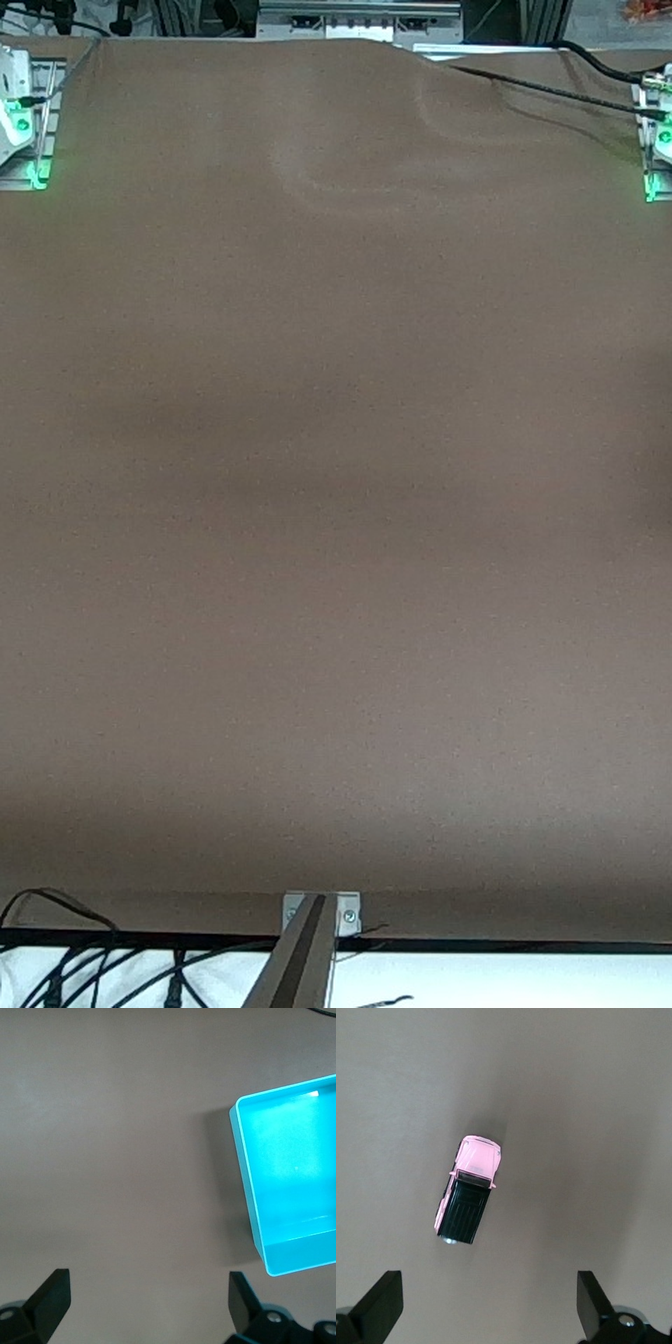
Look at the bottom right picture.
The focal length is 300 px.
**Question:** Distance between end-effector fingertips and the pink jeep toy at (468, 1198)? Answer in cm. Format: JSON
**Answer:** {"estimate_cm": 18.2}

